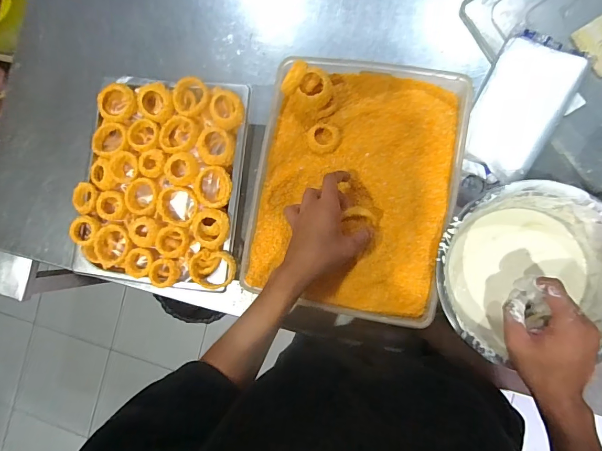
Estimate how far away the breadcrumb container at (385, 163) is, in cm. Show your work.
Edge pixels: (379, 63), (334, 312)
Real span ≈ 38.3 cm
Apparent span = √((379 − 334)² + (312 − 63)²) = 253 px
Focal length ≈ 370 px
Distance = focal length × real span ÷ apparent span = 370 × 38.3 ÷ 253 = 56.0 cm
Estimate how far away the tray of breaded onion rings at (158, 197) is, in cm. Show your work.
Edge pixels: (158, 80), (158, 287)
Real span ≈ 32.9 cm
Apparent span = 287 − 80 = 207 px
Distance = focal length × real span ÷ apparent span = 370 × 32.9 ÷ 207 = 58.8 cm
